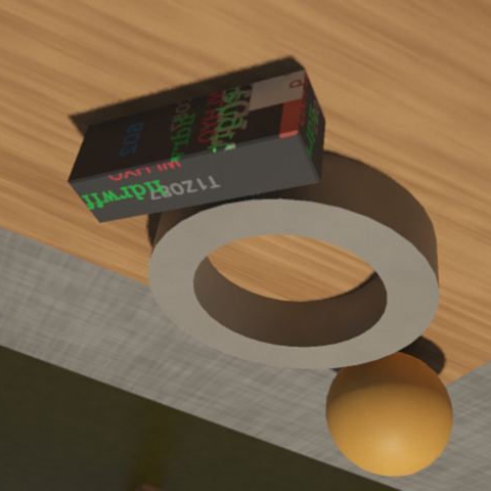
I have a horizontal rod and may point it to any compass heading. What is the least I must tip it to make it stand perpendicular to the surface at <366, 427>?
40°

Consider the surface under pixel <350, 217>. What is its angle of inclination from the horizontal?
2°

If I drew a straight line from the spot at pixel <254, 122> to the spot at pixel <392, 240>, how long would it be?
6.7 cm

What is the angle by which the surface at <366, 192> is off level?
90°

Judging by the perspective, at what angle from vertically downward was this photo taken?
52°

